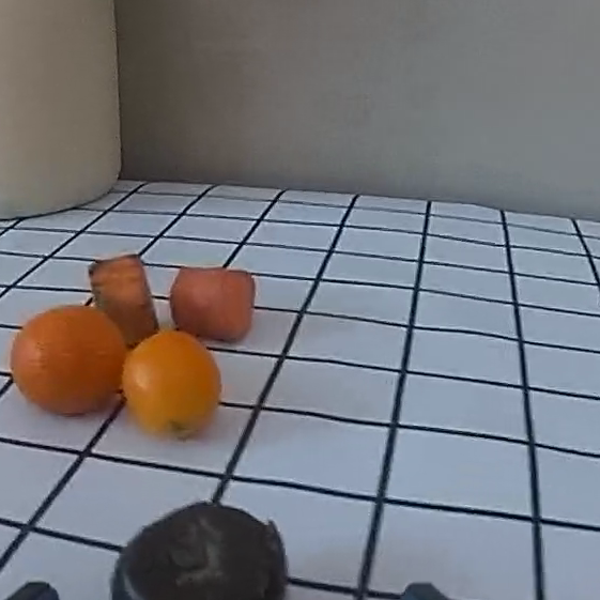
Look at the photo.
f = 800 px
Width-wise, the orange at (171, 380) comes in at 3.2 cm.
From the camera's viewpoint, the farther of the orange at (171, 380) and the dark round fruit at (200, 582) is the orange.
